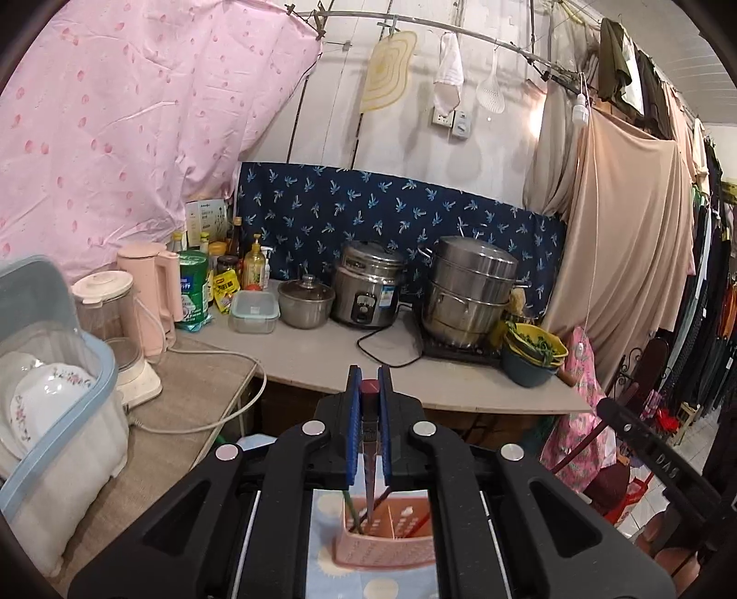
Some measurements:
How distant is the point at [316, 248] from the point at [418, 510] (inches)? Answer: Around 41.0 in.
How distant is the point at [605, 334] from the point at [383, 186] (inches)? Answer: Around 50.6 in.
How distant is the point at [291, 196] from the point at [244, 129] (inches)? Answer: Around 13.8 in.
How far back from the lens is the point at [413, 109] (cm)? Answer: Around 103.1 cm.
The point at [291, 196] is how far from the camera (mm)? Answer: Around 1076 mm.
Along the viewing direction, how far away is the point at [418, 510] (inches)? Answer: Around 12.2 in.
